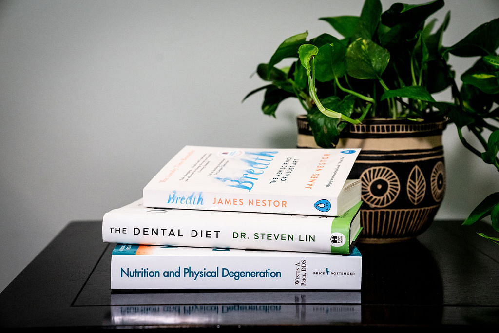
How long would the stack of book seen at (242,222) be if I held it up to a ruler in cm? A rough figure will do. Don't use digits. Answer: twenty-four centimetres
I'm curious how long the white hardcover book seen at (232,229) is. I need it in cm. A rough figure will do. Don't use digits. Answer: twenty-four centimetres
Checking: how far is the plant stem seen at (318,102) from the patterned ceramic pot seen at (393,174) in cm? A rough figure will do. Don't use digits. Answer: thirteen centimetres
